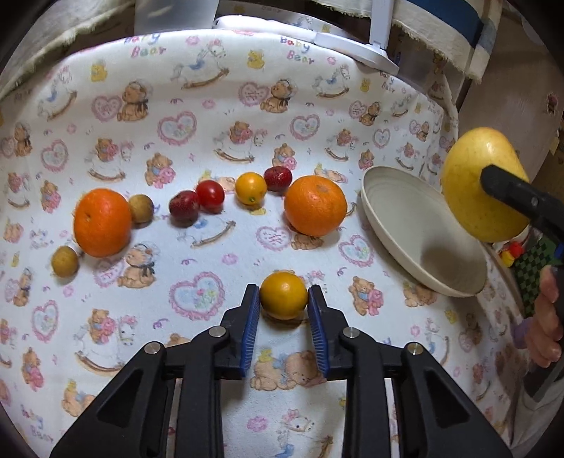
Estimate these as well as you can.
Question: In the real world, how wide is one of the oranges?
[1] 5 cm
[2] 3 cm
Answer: [1]

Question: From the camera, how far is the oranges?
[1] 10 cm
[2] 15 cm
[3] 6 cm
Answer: [2]

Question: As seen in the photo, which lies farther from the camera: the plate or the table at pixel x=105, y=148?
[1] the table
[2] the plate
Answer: [2]

